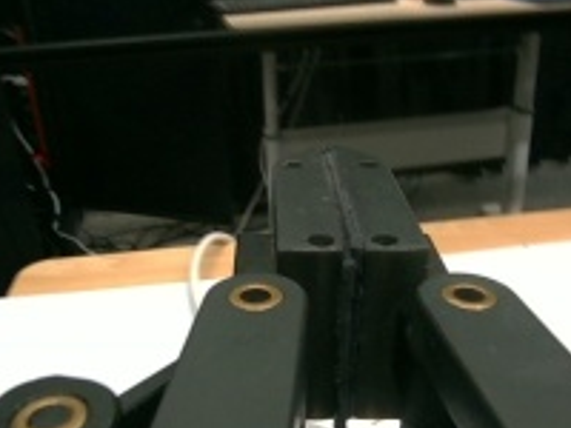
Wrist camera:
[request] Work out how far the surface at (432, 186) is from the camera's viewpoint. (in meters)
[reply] About 2.45 meters.
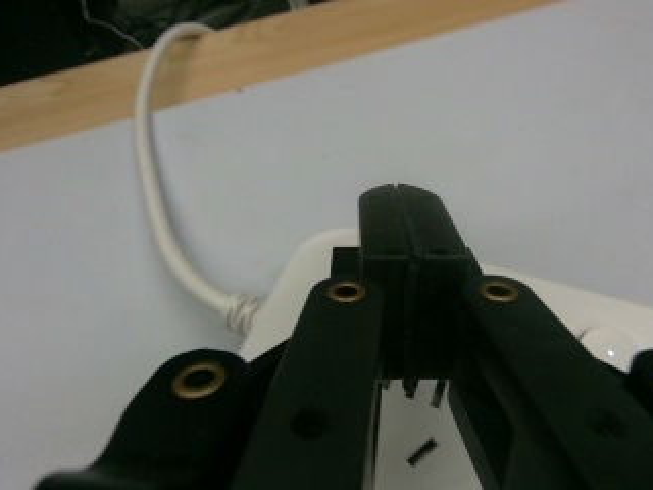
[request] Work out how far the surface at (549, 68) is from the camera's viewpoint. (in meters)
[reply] About 0.22 meters.
